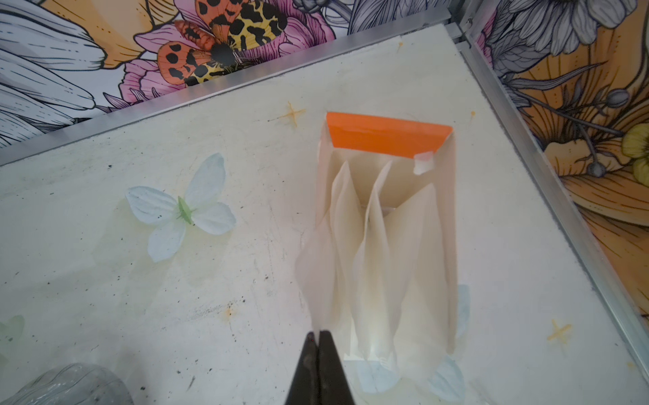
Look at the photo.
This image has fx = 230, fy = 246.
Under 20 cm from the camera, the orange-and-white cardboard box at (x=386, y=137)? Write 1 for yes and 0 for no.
1
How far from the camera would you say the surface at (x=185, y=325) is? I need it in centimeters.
Maybe 20.5 cm.
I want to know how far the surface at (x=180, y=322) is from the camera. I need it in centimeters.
About 20.5 cm from the camera.
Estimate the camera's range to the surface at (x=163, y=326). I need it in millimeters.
About 205 mm.
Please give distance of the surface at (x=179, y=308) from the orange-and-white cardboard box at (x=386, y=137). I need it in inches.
approx 8.7 in
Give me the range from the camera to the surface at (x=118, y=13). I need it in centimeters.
Roughly 20.3 cm.
